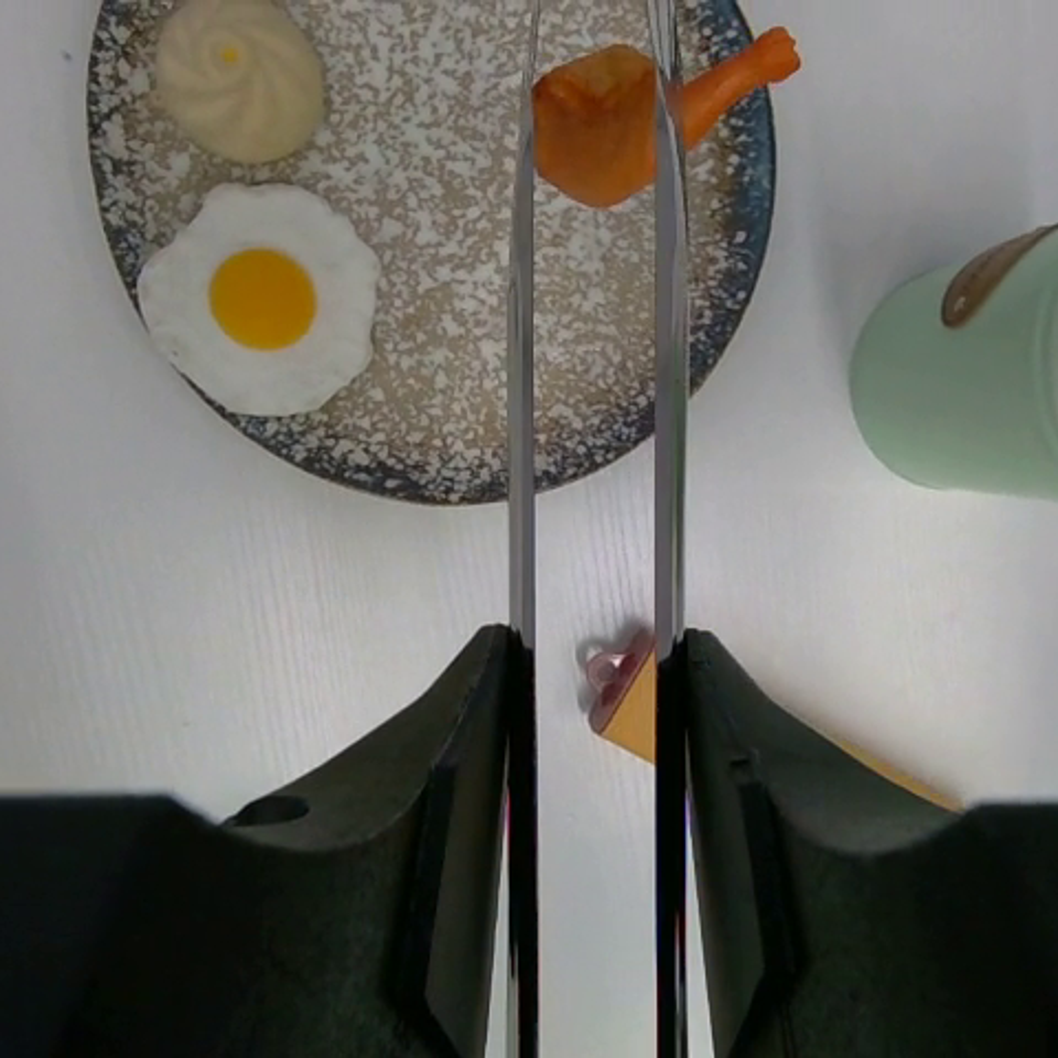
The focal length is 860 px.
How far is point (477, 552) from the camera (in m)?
0.383
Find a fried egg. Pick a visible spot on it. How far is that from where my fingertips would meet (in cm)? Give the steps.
Where the fingertips would meet: at (604, 648), depth ≈ 14.9 cm
Fried egg: at (256, 303), depth ≈ 33.6 cm
Ahead = object depth − fingertip depth = 33.6 − 14.9 = 18.7 cm
Right of the fingertips ≈ -13.9 cm
Down from the fingertips ≈ -11.1 cm
Total distance = √(ahead² + right² + down²) = √(18.7² + (-13.9)² + (-11.1)²) = 25.8 cm
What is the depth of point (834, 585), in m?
0.413
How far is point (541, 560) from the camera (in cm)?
38.8
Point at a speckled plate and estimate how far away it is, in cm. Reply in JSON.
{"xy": [408, 155], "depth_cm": 35.2}
